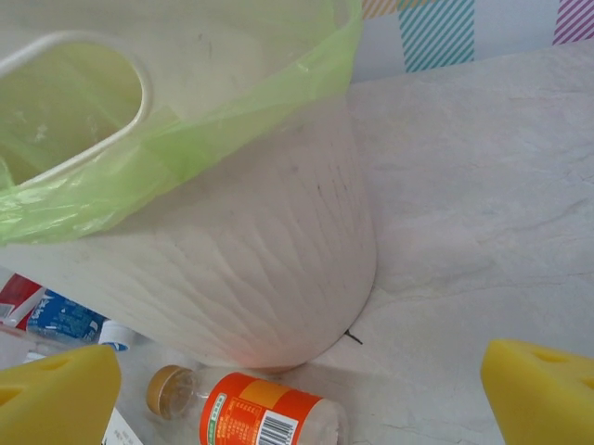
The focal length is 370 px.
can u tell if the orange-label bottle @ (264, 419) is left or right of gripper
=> Left.
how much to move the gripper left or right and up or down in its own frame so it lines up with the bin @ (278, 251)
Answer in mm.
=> Left 9 mm; down 26 mm.
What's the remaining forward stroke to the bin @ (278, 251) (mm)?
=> 99 mm.
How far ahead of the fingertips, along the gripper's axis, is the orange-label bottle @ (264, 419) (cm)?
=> 8.0 cm.
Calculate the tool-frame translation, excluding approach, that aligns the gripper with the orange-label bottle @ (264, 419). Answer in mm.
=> Left 19 mm; down 136 mm.
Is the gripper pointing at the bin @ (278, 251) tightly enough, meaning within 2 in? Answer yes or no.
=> Yes.
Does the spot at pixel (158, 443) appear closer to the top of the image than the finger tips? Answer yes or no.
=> No.
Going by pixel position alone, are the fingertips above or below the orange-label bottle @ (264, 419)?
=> Above.
